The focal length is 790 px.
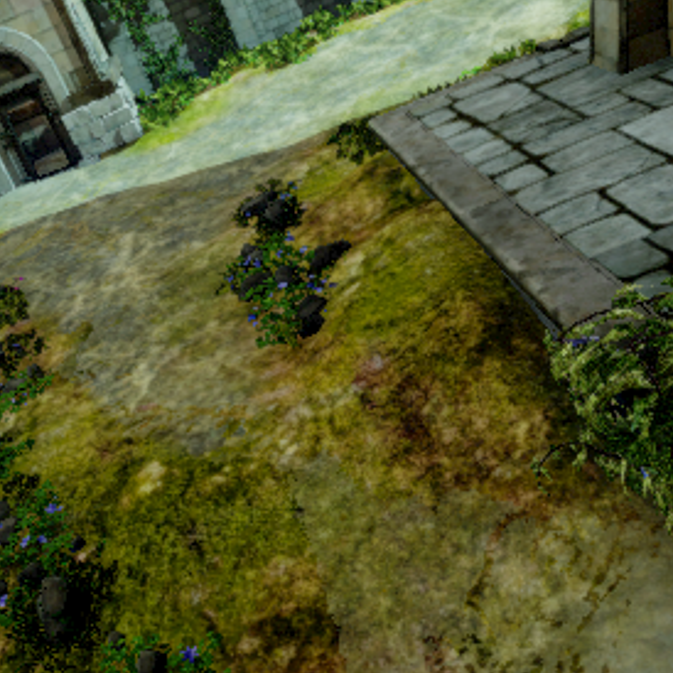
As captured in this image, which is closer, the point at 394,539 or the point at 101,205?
the point at 394,539

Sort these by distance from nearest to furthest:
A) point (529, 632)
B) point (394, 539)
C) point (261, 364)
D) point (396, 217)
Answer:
point (529, 632) → point (394, 539) → point (261, 364) → point (396, 217)

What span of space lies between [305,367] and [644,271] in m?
3.74

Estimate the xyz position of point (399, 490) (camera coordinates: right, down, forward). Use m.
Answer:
(0.48, 1.26, 7.17)

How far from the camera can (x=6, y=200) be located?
1957 cm

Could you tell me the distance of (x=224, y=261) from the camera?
40.0 feet

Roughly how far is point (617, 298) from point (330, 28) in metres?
17.7

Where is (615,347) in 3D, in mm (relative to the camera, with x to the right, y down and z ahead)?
(1818, 20, 5657)

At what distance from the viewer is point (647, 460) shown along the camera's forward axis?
5.32 metres

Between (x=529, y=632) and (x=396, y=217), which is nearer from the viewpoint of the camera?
(x=529, y=632)

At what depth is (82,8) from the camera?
21.0 metres

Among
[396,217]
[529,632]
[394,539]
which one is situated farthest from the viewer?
[396,217]

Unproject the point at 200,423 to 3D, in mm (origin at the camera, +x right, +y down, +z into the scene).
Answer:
(-1569, 924, 8875)

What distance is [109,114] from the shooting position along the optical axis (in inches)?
761

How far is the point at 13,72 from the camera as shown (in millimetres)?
18638

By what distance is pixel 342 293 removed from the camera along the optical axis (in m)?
9.59

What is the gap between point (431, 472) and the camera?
7208 millimetres

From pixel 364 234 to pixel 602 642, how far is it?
6310mm

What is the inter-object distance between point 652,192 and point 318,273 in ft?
14.1

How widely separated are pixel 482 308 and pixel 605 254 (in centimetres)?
142

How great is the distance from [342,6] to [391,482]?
19.6m

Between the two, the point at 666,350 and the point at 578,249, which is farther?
the point at 578,249

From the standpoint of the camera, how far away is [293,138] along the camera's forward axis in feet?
53.6
